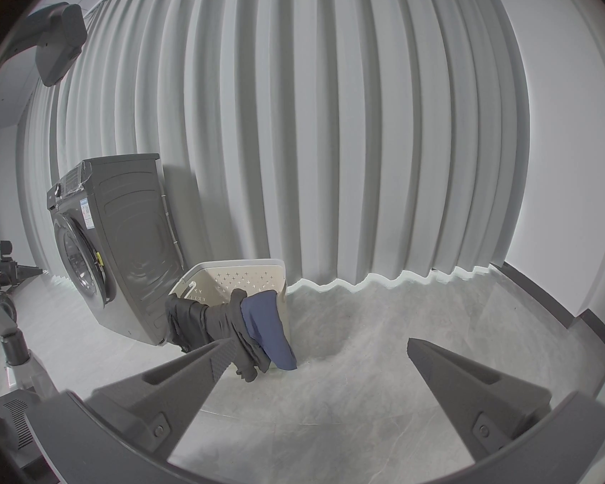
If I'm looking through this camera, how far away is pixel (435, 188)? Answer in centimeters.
83.9 cm.

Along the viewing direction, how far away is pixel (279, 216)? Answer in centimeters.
92.6 cm.

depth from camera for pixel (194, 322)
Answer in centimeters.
46.4 cm.

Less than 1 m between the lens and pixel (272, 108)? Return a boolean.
True

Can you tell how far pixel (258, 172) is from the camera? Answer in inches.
36.2 in.

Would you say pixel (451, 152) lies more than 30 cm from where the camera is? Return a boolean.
True

